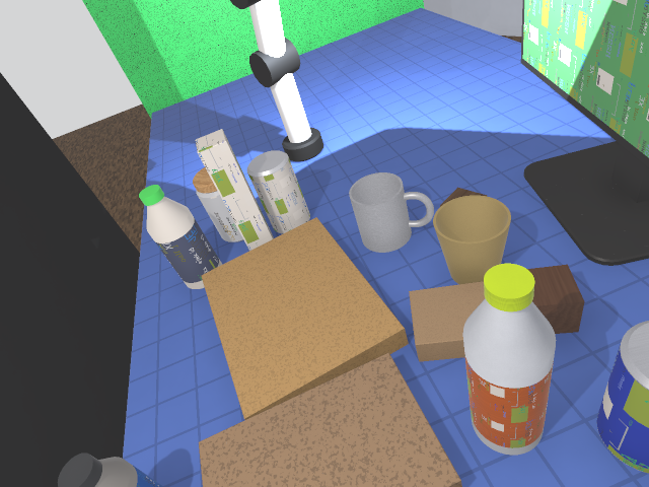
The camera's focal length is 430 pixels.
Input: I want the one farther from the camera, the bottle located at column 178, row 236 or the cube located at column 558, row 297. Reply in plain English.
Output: For the bottle located at column 178, row 236 versus the cube located at column 558, row 297, the deeper object is the bottle.
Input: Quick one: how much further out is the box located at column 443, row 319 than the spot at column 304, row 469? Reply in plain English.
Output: The distance from the camera to the box located at column 443, row 319 exceeds that to the spot at column 304, row 469 by 0.073 meters.
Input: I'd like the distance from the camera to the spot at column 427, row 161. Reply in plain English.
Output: Relative to the camera, the spot at column 427, row 161 sits at a depth of 0.739 meters.
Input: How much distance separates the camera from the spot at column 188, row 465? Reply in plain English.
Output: The photo places the spot at column 188, row 465 at a depth of 0.452 meters.
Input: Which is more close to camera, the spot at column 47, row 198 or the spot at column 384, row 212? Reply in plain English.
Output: Between the spot at column 47, row 198 and the spot at column 384, row 212, the lens is nearest to the spot at column 384, row 212.
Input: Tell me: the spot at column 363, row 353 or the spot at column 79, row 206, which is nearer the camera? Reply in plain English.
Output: Between the spot at column 363, row 353 and the spot at column 79, row 206, the one closer to the camera is the spot at column 363, row 353.
